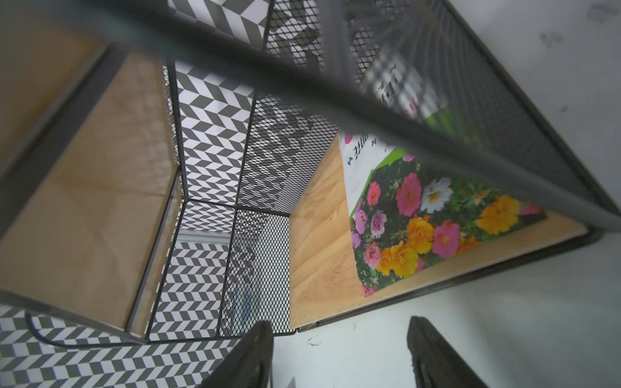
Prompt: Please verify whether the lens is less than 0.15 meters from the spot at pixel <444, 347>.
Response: Yep

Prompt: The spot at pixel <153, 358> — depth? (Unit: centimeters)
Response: 61 centimeters or so.

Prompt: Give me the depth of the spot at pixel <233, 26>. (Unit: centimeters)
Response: About 26 centimeters from the camera.

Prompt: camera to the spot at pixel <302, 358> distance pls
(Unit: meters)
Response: I'd say 0.22 meters.

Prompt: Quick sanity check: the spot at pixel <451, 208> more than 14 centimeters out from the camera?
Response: Nope

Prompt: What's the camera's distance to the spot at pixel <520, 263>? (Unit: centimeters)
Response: I'd say 8 centimeters.

